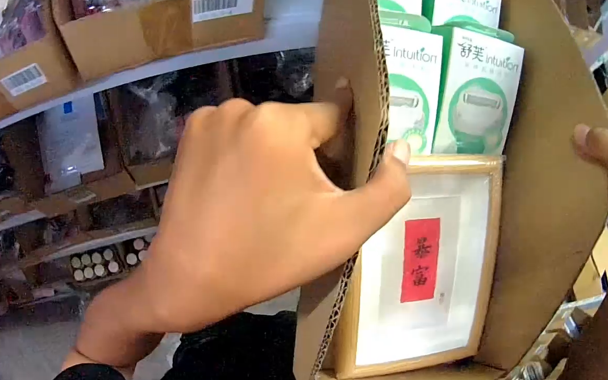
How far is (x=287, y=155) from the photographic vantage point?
0.12 m

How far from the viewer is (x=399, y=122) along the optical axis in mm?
251

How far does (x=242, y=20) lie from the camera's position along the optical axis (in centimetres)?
29.2

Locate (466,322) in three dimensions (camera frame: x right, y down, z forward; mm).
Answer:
(164, 131, 273)

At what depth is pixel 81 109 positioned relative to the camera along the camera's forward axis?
1.590 feet

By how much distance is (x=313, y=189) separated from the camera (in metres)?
0.12

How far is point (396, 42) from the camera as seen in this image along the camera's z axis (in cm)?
22.3

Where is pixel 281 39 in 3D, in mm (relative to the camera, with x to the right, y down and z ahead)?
(-24, -173, 342)

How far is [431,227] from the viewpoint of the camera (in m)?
0.26

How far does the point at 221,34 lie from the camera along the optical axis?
0.30 metres

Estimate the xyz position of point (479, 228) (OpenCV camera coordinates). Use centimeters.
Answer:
(16.3, 3.5, 26.4)

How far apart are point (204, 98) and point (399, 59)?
358 mm

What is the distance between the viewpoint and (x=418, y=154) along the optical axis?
0.26 m
